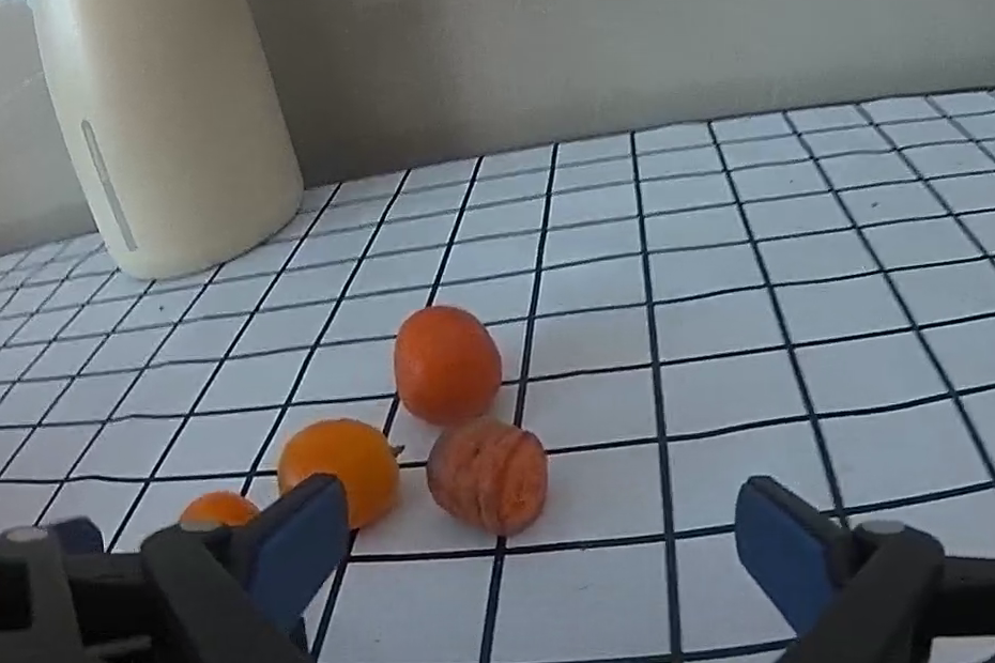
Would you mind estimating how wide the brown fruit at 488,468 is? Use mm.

34 mm.

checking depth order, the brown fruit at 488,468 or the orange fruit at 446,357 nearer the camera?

The brown fruit.

